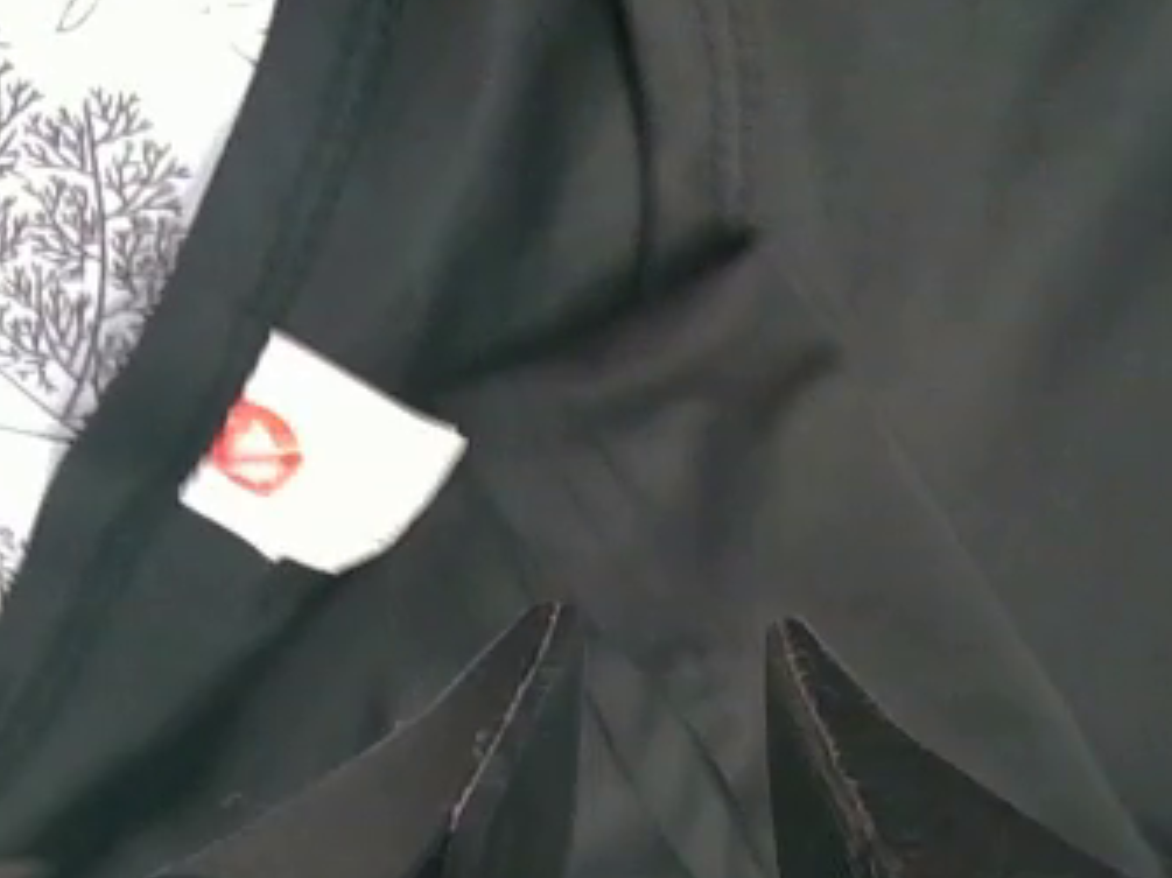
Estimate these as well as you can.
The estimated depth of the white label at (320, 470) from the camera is 0.17 meters.
